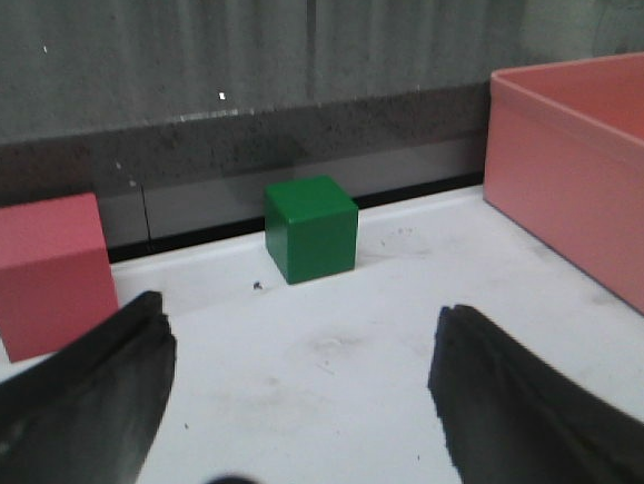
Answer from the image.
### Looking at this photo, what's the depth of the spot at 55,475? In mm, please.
roughly 73mm

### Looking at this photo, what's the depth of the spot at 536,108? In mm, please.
roughly 371mm

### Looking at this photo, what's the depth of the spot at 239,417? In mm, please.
roughly 271mm

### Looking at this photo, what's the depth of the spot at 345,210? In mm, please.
roughly 343mm

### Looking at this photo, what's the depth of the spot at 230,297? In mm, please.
roughly 345mm

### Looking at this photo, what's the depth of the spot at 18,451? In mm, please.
roughly 65mm

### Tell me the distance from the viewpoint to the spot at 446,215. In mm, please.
roughly 436mm

